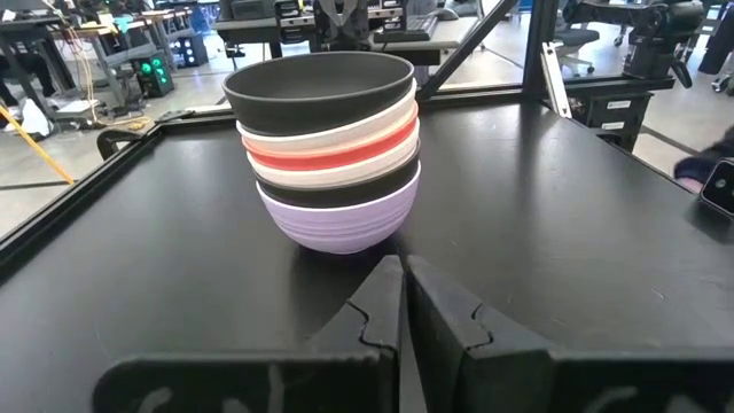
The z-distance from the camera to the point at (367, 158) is 27 cm.
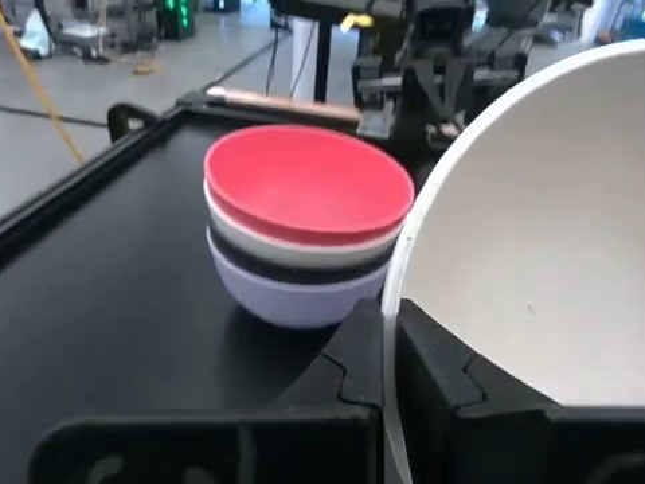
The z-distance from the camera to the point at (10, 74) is 327 cm.
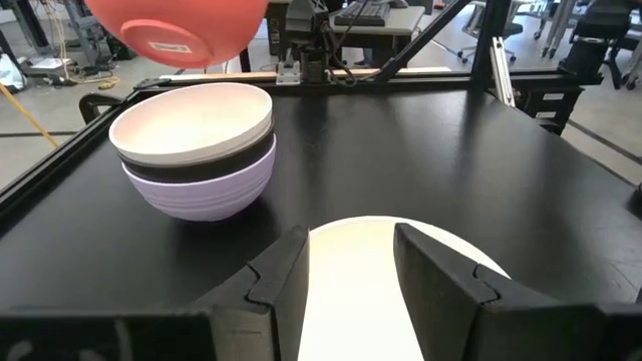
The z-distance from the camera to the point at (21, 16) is 333 cm.
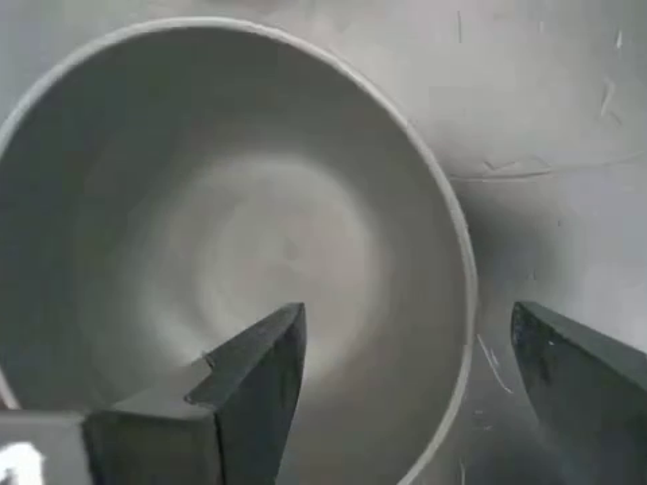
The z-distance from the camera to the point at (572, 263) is 16 cm.
